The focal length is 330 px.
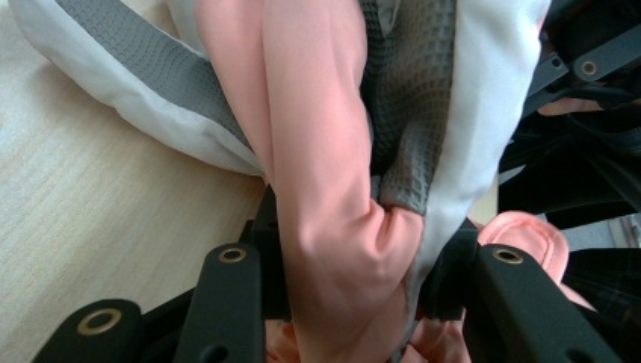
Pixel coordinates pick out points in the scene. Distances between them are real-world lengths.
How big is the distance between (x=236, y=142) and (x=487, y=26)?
6.0 cm

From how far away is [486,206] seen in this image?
0.22 metres

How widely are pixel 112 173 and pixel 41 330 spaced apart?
1.78 inches

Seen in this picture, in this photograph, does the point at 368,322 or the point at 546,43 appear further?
the point at 546,43

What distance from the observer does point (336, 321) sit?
73mm

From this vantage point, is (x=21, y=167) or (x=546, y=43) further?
(x=546, y=43)

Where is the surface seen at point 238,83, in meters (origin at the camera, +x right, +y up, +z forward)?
(-0.017, 0.020, 0.068)

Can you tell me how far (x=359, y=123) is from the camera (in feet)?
0.21

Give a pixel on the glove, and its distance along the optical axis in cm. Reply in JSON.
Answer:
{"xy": [333, 188], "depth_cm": 6.3}

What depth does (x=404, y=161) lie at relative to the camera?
68 mm

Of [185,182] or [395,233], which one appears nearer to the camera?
[395,233]

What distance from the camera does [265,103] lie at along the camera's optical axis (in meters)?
0.07

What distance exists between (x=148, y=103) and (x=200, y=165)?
4.1cm

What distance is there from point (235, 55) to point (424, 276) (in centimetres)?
6.2

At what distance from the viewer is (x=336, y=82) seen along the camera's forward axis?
0.06 m

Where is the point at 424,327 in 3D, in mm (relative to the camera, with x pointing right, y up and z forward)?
(26, -36, 80)

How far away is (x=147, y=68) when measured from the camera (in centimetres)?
8.0

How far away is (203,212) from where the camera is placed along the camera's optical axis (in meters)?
0.11
